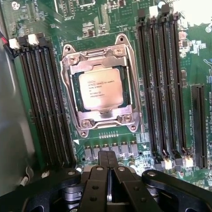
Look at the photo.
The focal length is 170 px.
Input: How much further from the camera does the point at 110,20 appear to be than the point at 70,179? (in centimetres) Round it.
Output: Roughly 8 cm.
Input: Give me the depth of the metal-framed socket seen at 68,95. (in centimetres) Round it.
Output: The camera is 19 cm from the metal-framed socket seen at 68,95.
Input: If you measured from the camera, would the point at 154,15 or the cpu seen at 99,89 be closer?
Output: The closer one is the point at 154,15.
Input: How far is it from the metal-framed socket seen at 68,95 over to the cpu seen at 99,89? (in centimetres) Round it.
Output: Approximately 4 cm.
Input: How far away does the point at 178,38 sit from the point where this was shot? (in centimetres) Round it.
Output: 17 cm or so.
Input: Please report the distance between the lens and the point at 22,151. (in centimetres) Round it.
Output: I'd estimate 19 cm.
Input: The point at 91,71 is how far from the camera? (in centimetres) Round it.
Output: About 18 cm from the camera.
